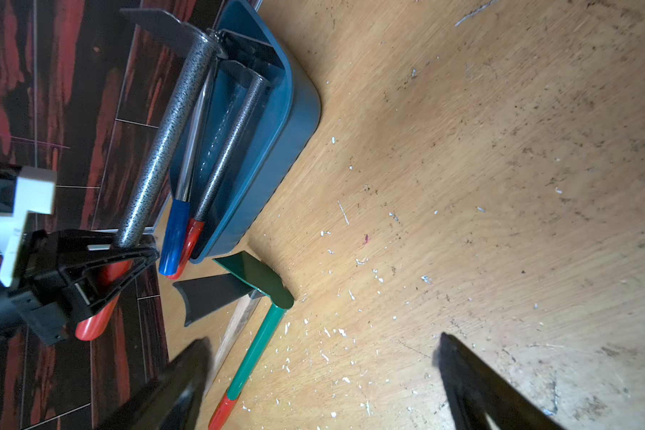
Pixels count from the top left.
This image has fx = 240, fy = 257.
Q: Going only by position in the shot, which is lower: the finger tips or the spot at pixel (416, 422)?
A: The spot at pixel (416, 422)
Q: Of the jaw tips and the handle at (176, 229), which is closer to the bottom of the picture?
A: The jaw tips
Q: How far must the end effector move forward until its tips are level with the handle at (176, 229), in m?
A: Around 0.258 meters
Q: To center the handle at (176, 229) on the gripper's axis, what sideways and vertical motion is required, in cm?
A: Left by 22.2 centimeters / down by 9.9 centimeters
